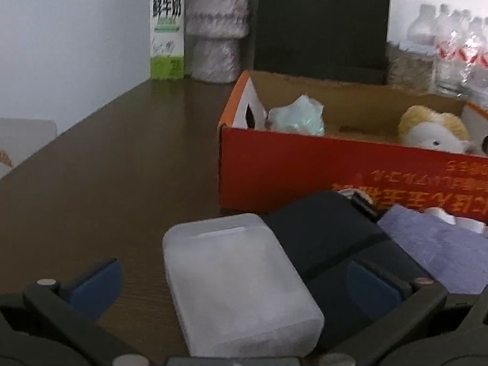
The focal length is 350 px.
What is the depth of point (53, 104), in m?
0.912
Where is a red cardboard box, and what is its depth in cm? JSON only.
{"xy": [268, 169], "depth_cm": 26.7}
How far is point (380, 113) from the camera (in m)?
0.460
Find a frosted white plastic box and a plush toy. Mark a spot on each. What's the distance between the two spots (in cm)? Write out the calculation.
Frosted white plastic box: at (242, 302), depth ~ 15.8 cm
Plush toy: at (425, 129), depth ~ 36.2 cm
Difference in the image plane ~ 24.2 cm
Depth difference = 36.2 - 15.8 = 20.4 cm
Straight-line distance = sqrt(difference in the image plane**2 + depth difference**2) = sqrt(24.2**2 + 20.4**2) = 31.7 cm
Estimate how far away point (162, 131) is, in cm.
45.6
